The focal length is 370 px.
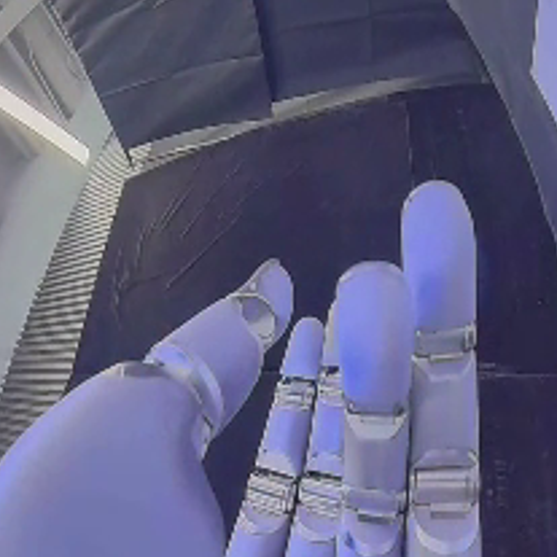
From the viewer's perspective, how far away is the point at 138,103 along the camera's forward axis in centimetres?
129.4

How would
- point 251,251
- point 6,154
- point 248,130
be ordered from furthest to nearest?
point 6,154
point 248,130
point 251,251

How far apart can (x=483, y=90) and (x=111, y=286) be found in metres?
1.282

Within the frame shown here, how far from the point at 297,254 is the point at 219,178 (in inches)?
16.61

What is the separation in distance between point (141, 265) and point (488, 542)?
1113 millimetres

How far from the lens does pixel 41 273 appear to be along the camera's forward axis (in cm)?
138.0

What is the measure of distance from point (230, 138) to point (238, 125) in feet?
0.214

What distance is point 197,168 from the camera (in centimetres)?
130.7

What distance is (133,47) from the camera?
113.4 centimetres

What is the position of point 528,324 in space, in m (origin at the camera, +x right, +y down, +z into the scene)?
(0.542, 0.044, 0.714)

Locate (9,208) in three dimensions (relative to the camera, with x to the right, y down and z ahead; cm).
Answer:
(-140.5, -39.2, 164.7)

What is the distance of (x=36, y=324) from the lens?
4.001 ft

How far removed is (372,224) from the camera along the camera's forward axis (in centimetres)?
93.3

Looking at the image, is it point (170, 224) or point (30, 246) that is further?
point (30, 246)

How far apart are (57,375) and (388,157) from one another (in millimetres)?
1144

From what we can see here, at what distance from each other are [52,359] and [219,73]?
964 millimetres

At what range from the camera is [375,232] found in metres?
0.918

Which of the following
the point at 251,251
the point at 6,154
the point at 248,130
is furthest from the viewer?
the point at 6,154

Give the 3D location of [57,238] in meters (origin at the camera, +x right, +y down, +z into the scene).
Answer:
(-0.981, -0.196, 1.484)

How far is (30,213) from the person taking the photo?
1.640 metres

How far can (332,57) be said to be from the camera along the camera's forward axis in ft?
3.719

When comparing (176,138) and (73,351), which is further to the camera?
(176,138)

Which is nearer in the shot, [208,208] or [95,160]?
[208,208]
